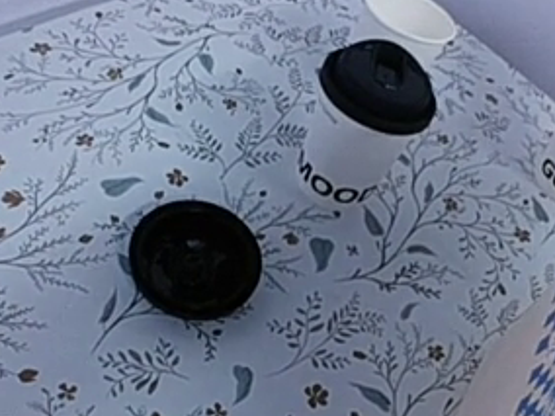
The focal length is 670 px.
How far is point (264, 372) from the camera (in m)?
0.428
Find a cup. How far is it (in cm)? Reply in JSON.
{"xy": [376, 100], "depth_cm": 44.1}
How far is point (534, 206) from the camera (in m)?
0.641
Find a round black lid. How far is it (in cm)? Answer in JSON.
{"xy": [194, 250], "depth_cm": 45.0}
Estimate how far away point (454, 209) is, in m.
0.591
